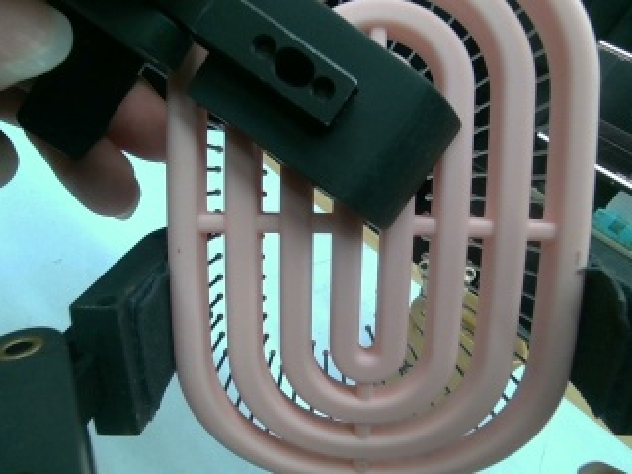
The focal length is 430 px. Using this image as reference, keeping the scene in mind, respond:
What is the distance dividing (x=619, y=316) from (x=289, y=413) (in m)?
0.057

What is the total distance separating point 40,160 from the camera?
35.1 centimetres

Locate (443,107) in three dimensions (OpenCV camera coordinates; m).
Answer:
(0.021, -0.021, 0.070)

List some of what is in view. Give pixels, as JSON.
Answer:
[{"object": "hairbrush", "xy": [372, 245]}]

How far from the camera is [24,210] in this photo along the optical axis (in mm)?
295

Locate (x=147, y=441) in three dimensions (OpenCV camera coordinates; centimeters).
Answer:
(-7.8, 9.4, 19.9)

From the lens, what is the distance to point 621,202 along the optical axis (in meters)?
1.167

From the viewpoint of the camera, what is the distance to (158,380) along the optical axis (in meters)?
0.072

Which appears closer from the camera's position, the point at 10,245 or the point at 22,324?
the point at 22,324

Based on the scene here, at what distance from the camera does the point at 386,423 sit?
0.078m

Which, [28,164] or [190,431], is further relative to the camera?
[28,164]

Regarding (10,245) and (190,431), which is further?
(10,245)

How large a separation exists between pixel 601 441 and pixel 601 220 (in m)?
0.986

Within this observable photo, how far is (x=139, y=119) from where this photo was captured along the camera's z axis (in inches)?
3.93

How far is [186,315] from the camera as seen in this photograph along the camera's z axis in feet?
0.243

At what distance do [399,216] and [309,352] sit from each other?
0.095 feet

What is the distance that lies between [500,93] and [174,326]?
0.224 feet

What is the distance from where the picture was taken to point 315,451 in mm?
79
